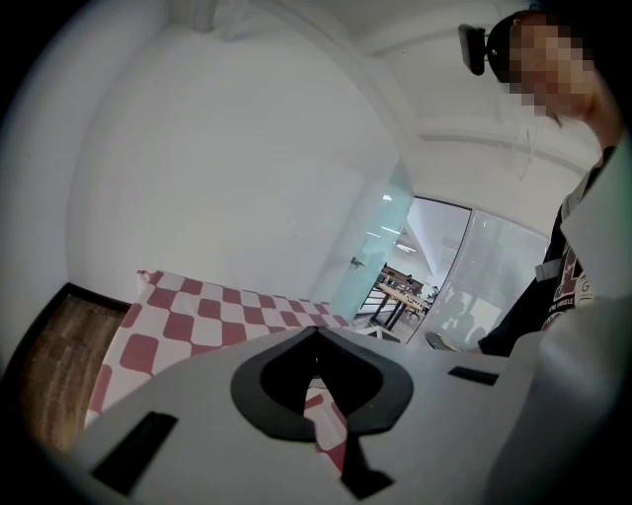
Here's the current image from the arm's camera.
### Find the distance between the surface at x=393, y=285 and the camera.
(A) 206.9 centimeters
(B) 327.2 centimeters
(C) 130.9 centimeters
B

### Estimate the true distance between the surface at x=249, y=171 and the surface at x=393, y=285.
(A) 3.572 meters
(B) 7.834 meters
A

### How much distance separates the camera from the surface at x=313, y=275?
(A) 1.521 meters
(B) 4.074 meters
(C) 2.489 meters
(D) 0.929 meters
A

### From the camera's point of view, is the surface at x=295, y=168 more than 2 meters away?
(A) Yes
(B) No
B

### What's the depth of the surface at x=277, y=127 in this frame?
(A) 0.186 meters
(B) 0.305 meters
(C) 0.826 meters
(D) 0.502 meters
C

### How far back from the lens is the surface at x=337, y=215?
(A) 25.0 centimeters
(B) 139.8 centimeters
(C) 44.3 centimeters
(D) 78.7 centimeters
B

